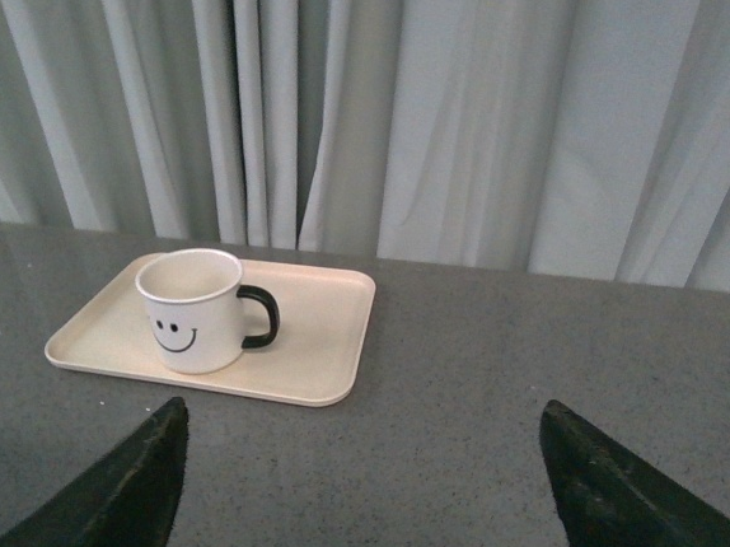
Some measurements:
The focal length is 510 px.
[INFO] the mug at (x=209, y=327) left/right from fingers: 0.11 metres left.
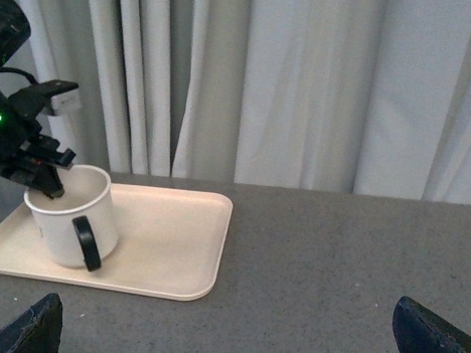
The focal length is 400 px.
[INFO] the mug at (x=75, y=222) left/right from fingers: 0.14 metres left.
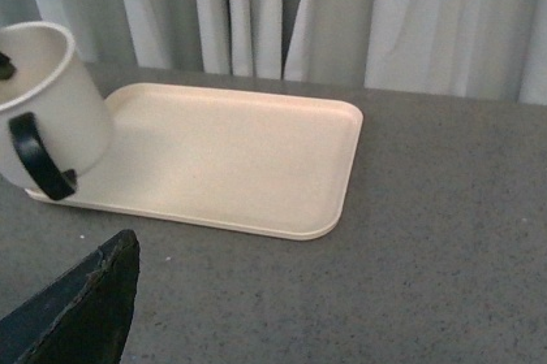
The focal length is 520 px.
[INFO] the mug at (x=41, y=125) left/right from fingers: 0.21 metres left.
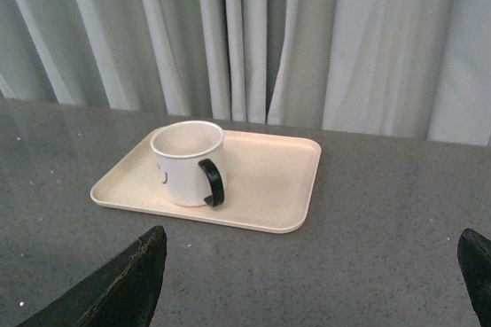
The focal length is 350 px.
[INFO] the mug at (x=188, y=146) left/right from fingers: 0.15 metres left.
